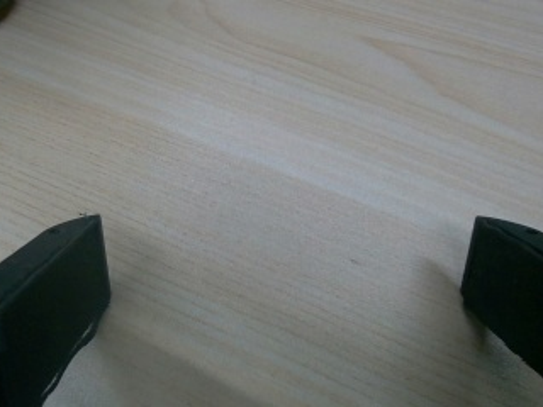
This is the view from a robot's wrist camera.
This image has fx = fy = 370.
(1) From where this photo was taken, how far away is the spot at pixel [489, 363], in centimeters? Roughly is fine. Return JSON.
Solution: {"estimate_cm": 9}
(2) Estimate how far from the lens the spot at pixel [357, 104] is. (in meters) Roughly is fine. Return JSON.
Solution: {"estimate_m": 0.13}
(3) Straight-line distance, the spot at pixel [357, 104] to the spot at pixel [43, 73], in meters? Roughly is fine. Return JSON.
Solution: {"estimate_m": 0.12}
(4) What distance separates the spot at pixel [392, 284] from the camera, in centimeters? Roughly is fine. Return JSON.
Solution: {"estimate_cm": 10}
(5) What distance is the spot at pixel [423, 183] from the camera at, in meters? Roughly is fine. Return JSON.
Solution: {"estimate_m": 0.12}
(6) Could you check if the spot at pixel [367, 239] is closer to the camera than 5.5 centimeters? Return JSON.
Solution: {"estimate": false}
